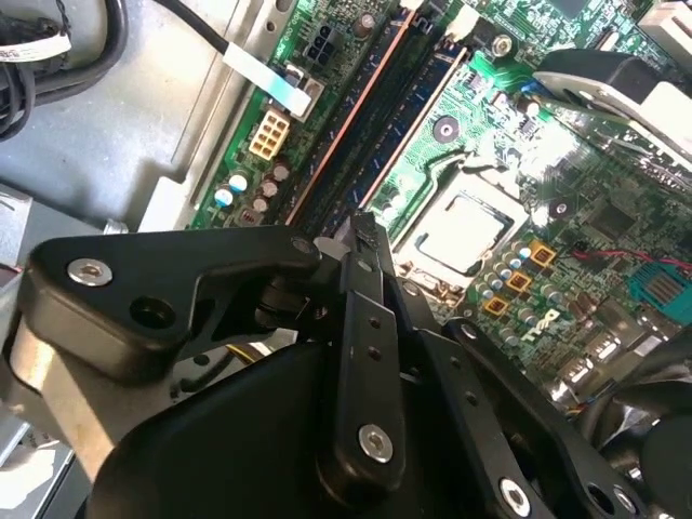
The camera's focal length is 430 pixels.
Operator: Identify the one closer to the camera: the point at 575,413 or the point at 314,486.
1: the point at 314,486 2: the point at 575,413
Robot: 1
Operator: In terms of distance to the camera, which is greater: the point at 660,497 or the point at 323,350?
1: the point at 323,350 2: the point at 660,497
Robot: 2
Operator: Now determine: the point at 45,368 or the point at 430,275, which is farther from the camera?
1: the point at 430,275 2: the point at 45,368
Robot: 1
